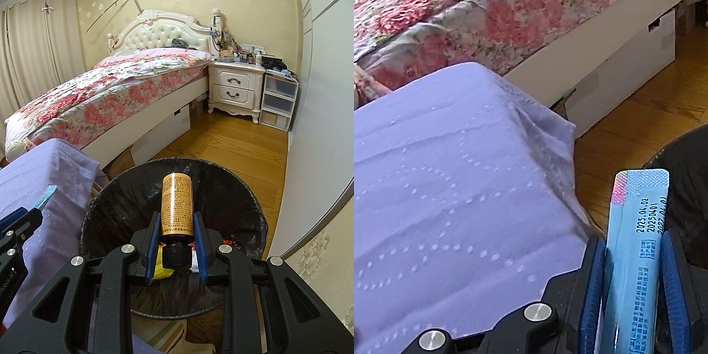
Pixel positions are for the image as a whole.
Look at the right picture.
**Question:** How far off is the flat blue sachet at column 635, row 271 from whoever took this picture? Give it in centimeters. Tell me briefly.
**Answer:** Depth: 10.6 centimeters.

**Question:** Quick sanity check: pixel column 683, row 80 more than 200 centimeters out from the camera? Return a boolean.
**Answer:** False

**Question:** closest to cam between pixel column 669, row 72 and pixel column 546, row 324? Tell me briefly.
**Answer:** Pixel column 546, row 324, it seems.

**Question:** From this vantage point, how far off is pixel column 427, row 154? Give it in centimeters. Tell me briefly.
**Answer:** 24.5 centimeters.

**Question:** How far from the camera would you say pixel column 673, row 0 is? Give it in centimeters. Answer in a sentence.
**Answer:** The camera is 119.9 centimeters from pixel column 673, row 0.

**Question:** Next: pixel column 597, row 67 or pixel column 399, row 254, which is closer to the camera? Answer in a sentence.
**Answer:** It's pixel column 399, row 254.

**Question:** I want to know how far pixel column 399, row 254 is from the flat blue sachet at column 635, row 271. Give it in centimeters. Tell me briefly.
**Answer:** Around 14.1 centimeters, point to point.

